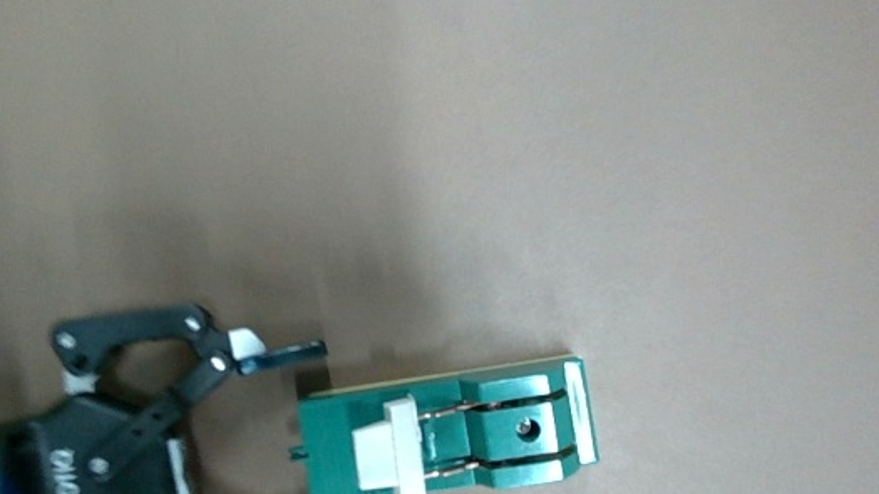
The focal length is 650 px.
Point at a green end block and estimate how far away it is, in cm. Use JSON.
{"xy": [504, 424], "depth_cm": 24.2}
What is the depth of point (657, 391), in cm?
28.6
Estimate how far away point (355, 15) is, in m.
0.301
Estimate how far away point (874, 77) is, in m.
0.287
